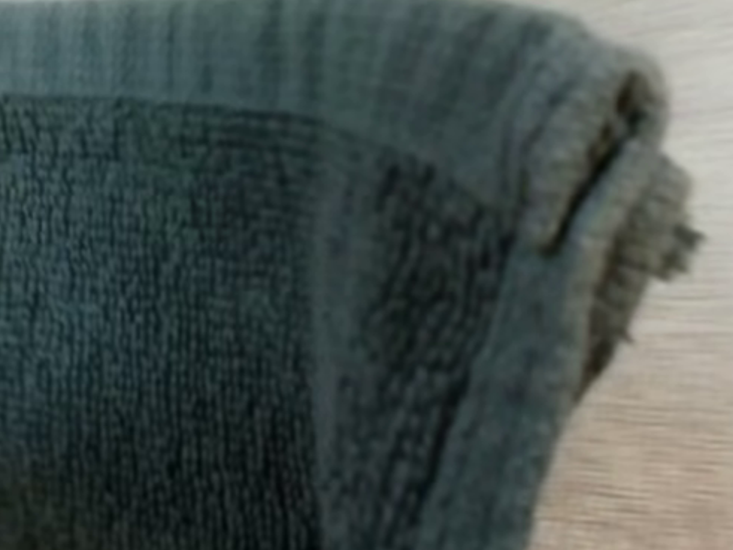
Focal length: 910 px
The estimated depth of pixel (278,199) from the camera is 18.5 centimetres.
The picture puts pixel (291,522) at a depth of 18.8 centimetres.
The vector from pixel (291,522) to pixel (327,175) has a length of 7.2 centimetres.
Pixel (12,87) and pixel (145,205) are 3.7 centimetres apart.
